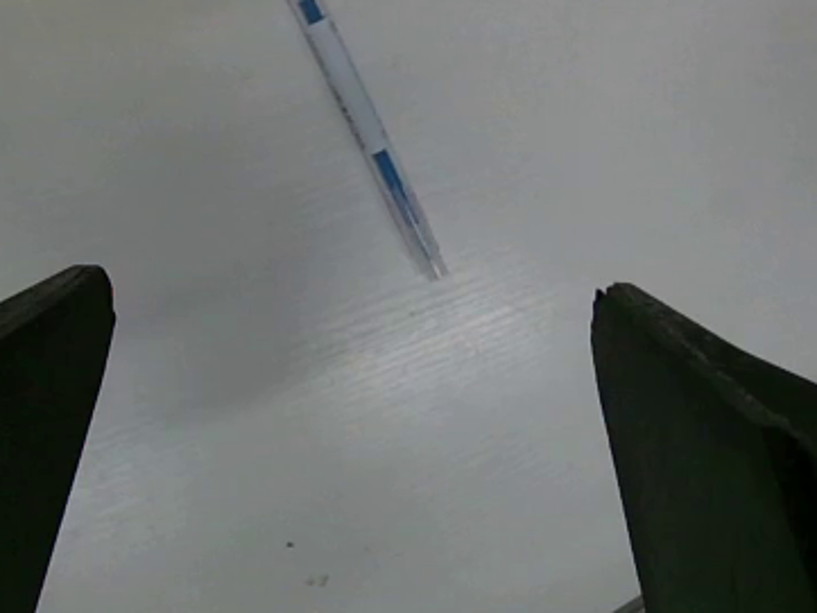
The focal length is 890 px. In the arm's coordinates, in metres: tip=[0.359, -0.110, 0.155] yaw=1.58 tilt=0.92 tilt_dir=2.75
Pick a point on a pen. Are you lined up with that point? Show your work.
Pen: pixel (340, 73)
Where the gripper would land, going straight down: (156, 221)
Offset right in the image ≈ 0.059 m
Offset up in the image ≈ 0.047 m
Image right, in the arm's axes = (cos(yaw), sin(yaw)) = (cos(1.58), sin(1.58)) = (-0.009, 1.000)
Image up, in the arm's axes = (-sin(yaw), cos(yaw)) = (-1.000, -0.009)
Move = offset right × image right + offset up × image up = 0.059 × (-0.009, 1.000) + 0.047 × (-1.000, -0.009) = (-0.048, 0.059) m
New position = tip + move = (0.359, -0.110) + (-0.048, 0.059) = (0.311, -0.051) m
Length of the move = √((-0.048)² + 0.059²) = 0.076 m
Lined up (within 0.02 m)? 0.076 ≥ 0.02, so no
